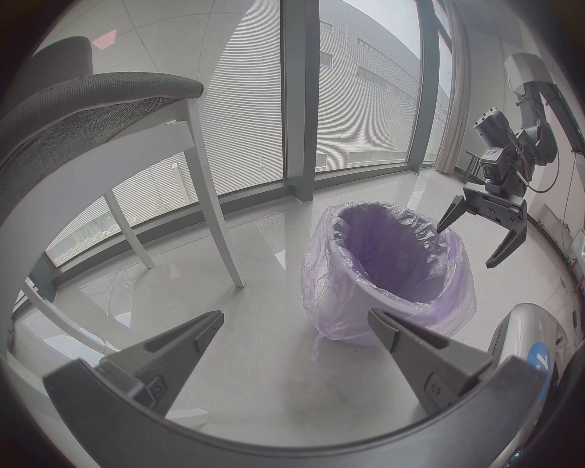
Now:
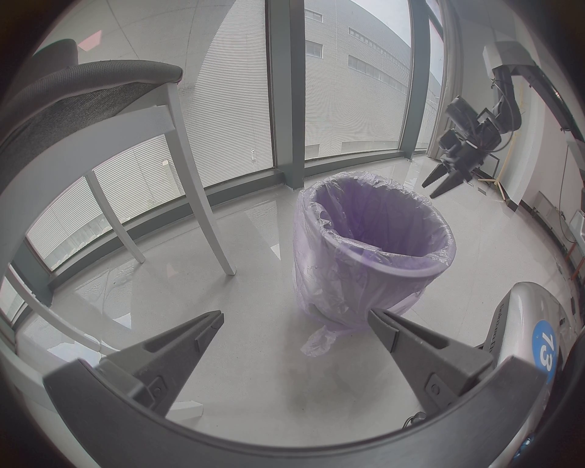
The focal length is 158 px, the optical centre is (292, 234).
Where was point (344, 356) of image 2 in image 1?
[347, 370]
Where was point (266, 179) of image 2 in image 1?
[276, 191]
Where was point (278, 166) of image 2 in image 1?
[288, 178]
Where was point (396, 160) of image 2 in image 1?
[404, 173]
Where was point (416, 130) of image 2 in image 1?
[424, 143]
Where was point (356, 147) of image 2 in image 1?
[364, 160]
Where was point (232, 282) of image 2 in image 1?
[241, 294]
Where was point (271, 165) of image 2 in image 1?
[281, 177]
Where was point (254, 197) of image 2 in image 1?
[264, 207]
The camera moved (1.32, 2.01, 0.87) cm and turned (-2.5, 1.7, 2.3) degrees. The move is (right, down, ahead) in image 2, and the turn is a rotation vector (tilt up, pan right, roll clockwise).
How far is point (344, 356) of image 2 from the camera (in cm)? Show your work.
Match in image 1: (347, 370)
Lens distortion: too large to triangulate
Depth by eye ≈ 25.2 cm
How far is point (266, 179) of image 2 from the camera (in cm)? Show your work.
Match in image 1: (276, 191)
Lens distortion: small
Corrected for the turn = (276, 191) rotated by (2.5, -1.7, -2.3) degrees = (269, 184)
Parallax in y = 184 − 179 = 5 px, too small to triangulate
Depth by eye ≈ 70.4 cm
